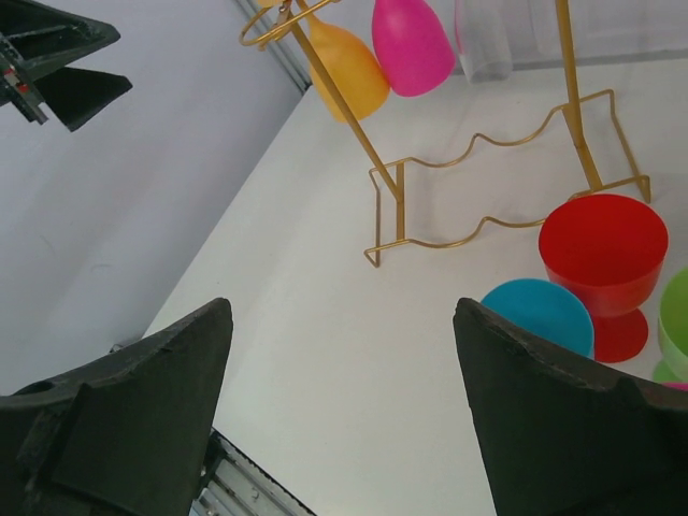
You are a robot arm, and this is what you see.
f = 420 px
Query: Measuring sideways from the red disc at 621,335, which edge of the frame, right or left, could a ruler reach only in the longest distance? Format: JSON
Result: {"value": "left"}
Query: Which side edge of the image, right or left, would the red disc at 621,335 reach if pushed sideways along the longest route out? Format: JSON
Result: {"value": "left"}
